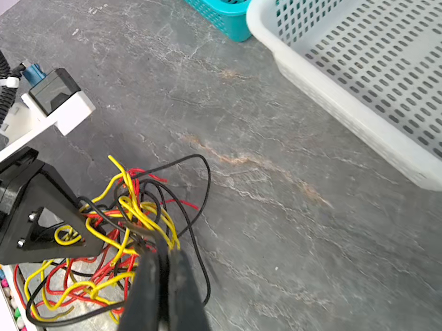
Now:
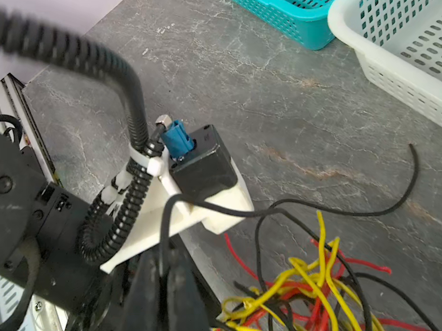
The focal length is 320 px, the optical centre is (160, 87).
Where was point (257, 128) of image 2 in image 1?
[180, 116]
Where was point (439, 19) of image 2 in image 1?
[344, 21]
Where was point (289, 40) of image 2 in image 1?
[216, 31]
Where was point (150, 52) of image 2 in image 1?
[80, 33]
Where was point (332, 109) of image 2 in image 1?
[249, 100]
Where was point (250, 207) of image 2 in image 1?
moved
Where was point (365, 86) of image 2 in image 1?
[279, 79]
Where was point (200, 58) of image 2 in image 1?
[131, 43]
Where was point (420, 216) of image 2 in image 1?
[313, 198]
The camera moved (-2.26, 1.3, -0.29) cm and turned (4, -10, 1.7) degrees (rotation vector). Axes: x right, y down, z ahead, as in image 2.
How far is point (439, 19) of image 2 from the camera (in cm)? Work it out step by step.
Same point in image 1: (344, 21)
Lens distortion: small, but non-square pixels can throw off triangulation
Depth ≈ 37.8 cm
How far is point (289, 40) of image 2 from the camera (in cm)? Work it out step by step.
Same point in image 1: (216, 31)
Lens distortion: small
With the camera's turn undone = (216, 31) rotated by (-4, 10, -1.7) degrees = (274, 49)
Disparity in x = 274 − 289 = -15 px
Pixels from centre = 274 − 160 = 114 px
Depth = (focal length × move right − pixels from centre × move ahead) / disparity = (320 × (-2.26) − 114 × (-0.29)) / (-15) = (-723.2 − (-33.06)) / (-15) = -690.14 / (-15) = 46.0 cm
